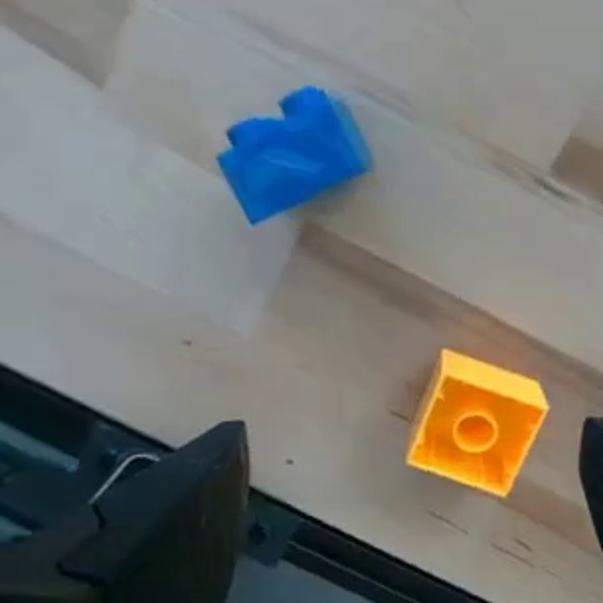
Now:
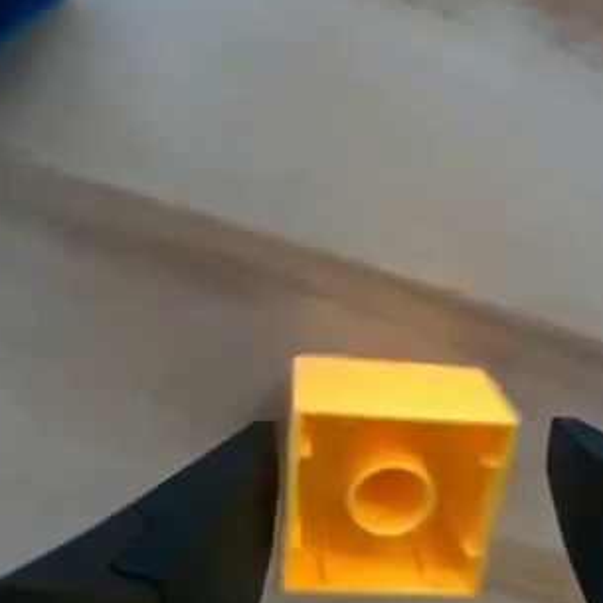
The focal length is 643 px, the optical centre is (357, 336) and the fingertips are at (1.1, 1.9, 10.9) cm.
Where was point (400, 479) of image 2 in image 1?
[482, 423]
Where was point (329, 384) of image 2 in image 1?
[459, 365]
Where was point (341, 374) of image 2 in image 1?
[465, 362]
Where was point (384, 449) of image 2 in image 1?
[478, 405]
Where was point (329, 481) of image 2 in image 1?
[447, 413]
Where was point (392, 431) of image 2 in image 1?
[484, 397]
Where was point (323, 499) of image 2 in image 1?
[441, 422]
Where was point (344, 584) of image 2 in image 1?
[438, 469]
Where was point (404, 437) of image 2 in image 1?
[489, 402]
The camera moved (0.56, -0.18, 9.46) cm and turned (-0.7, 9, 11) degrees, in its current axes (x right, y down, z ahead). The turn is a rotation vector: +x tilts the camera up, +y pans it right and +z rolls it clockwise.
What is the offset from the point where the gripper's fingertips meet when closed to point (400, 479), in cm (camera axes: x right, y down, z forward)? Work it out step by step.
In image 1: (482, 423)
Lens distortion: small
With the camera's turn undone = (482, 423) rotated by (0.7, -9, -11) degrees = (393, 398)
Disparity in y = 398 − 479 = -81 px
Pixels from centre = 398 − 336 = 62 px
Depth = (focal length × move down − pixels from centre × move ahead) ÷ disparity = (643 × (-0.18) − 62 × 9.46) ÷ (-81) = (-115.74 − 586.52) ÷ (-81) = -702.26 ÷ (-81) = 8.7 cm
Right of the camera = (x − centre x) × depth ÷ focal length = (400 − 357) × 8.7 ÷ 643 = 0.6 cm
Down from the camera = (y − centre y) × depth ÷ focal length = (479 − 336) × 8.7 ÷ 643 = 1.9 cm
Offset = (right, down, depth) − fingertips = (0.6, 1.9, 8.7) − (1.1, 1.9, 10.9) = (-0.5, 0.0, -2.2) cm
Would closing now pinch that exact spot? yes
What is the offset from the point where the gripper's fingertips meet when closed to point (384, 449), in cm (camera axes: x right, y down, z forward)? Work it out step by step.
In image 1: (478, 405)
Lens distortion: small
With the camera's turn undone = (478, 405) rotated by (0.7, -9, -11) degrees = (386, 382)
Disparity in y = 382 − 449 = -67 px
Pixels from centre = 382 − 336 = 46 px
Depth = (focal length × move down − pixels from centre × move ahead) ÷ disparity = (643 × (-0.18) − 46 × 9.46) ÷ (-67) = (-115.74 − 435.16) ÷ (-67) = -550.9 ÷ (-67) = 8.2 cm
Right of the camera = (x − centre x) × depth ÷ focal length = (384 − 357) × 8.2 ÷ 643 = 0.3 cm
Down from the camera = (y − centre y) × depth ÷ focal length = (449 − 336) × 8.2 ÷ 643 = 1.4 cm
Offset = (right, down, depth) − fingertips = (0.3, 1.4, 8.2) − (1.1, 1.9, 10.9) = (-0.8, -0.5, -2.7) cm
Would closing now pinch that exact spot? maybe
